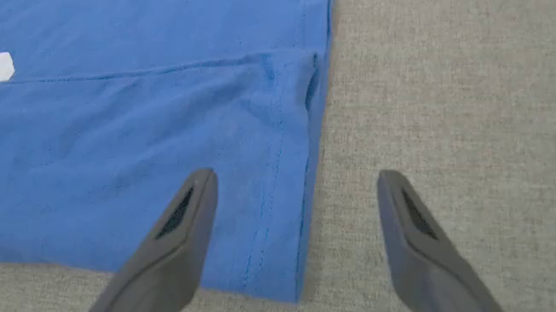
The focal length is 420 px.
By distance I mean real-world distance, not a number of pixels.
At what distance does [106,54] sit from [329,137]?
0.140 m

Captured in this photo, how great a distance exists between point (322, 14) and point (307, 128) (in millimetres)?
73

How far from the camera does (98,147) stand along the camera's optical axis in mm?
204

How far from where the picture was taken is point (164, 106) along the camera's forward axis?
0.204 meters

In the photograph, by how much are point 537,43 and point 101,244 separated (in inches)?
8.38

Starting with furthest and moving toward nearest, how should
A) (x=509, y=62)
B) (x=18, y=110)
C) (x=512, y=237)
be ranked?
(x=18, y=110), (x=509, y=62), (x=512, y=237)

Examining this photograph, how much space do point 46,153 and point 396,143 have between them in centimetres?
16.4

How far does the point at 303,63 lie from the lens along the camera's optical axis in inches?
7.67

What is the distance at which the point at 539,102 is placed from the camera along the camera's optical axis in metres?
0.171

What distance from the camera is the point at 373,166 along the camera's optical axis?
0.173 meters

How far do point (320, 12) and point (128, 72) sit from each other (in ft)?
0.344

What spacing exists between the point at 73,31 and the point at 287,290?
8.11 inches

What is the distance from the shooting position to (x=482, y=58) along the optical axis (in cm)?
18.7

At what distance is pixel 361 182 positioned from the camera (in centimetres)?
17.1

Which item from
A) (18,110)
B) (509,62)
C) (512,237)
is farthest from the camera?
(18,110)

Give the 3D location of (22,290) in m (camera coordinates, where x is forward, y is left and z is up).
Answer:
(0.186, 0.108, -0.057)

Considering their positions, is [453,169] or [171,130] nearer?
[453,169]

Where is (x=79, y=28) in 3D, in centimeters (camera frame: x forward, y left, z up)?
(25.7, 12.1, 7.8)

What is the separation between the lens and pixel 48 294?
18.2cm

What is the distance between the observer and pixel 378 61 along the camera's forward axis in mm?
198

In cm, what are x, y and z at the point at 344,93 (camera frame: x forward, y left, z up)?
(19.3, -3.1, 2.9)
